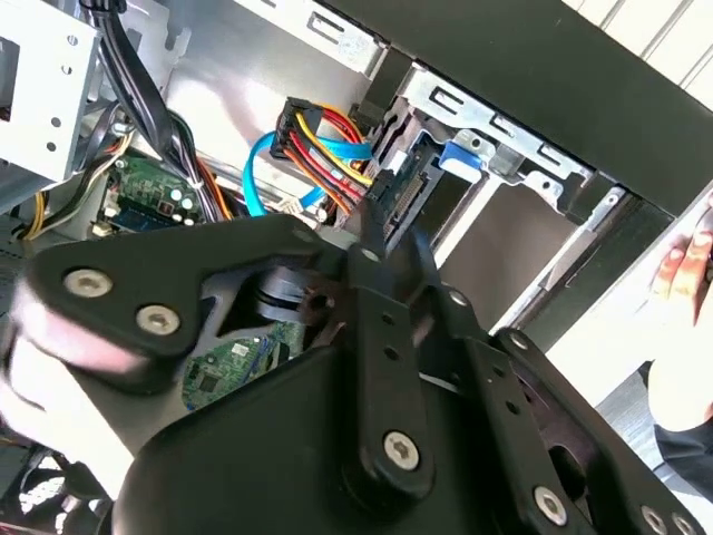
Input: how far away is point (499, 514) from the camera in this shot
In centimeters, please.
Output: 6.7 centimeters
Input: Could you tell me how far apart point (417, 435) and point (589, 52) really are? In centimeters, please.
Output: 14.0 centimeters
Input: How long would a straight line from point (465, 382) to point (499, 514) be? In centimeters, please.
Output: 2.9 centimeters
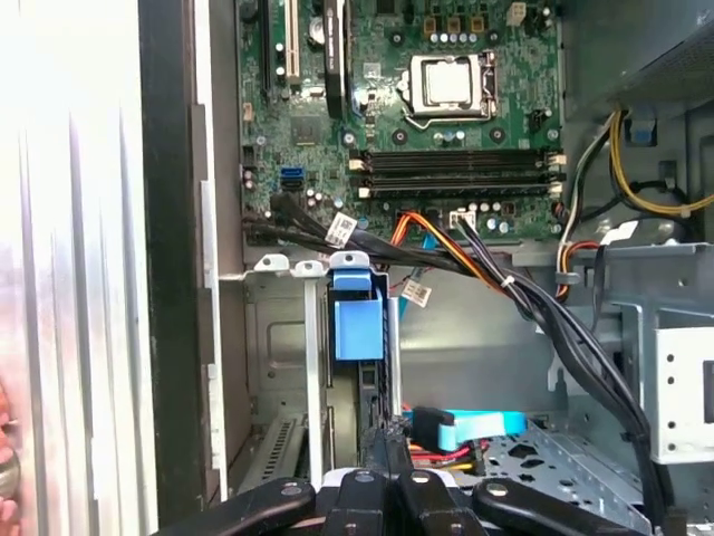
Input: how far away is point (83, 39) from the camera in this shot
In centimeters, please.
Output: 34.2 centimeters
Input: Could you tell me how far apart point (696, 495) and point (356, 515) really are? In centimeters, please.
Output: 21.9 centimeters
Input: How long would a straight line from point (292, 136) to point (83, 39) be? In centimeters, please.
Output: 18.5 centimeters
